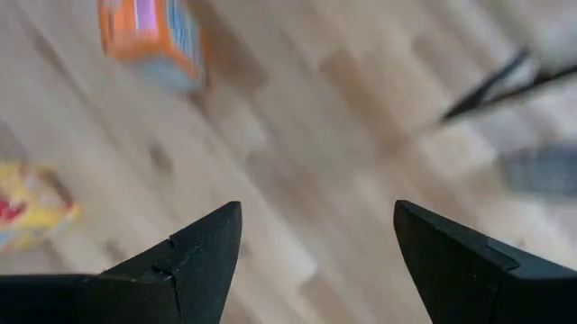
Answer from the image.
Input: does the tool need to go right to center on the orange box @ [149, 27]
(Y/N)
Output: N
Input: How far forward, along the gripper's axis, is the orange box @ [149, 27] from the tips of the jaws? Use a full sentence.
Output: Counting only the direction the gripper points, the orange box @ [149, 27] is ahead of the jaw tips by 12.3 cm.
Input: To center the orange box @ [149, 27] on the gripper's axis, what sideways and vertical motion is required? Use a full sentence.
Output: The in-plane displacement from the gripper axis to the orange box @ [149, 27] amounts to 11.1 cm left and 7.3 cm up.
